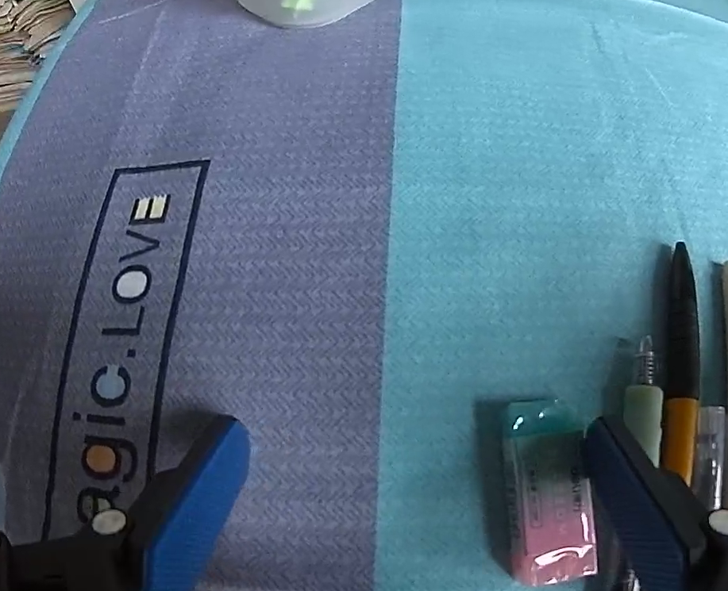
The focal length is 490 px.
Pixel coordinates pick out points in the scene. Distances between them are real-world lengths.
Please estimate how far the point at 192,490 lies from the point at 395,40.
17.4 cm

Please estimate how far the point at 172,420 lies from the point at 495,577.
9.8 cm

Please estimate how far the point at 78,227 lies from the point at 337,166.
9.6 cm

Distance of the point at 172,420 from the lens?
12.8 cm

